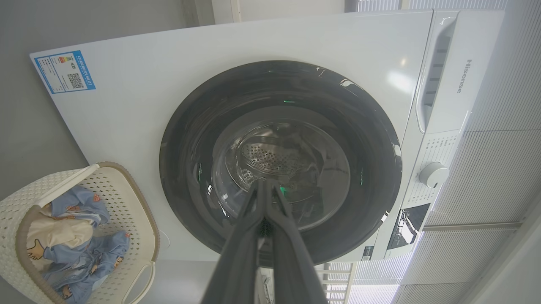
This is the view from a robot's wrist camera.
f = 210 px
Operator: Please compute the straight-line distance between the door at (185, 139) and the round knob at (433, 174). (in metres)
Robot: 0.502 m
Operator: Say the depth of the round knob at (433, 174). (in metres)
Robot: 0.420 m
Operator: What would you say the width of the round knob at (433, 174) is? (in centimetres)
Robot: 5.4 cm
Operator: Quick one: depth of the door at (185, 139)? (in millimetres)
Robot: 385 mm
